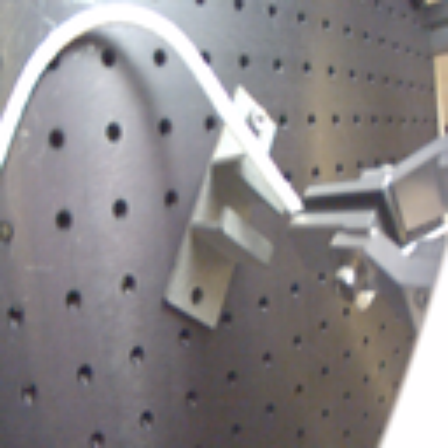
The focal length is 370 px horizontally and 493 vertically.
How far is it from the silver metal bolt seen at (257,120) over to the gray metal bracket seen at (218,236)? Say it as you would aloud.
five centimetres
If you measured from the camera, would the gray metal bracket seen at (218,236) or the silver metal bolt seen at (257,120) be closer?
the gray metal bracket
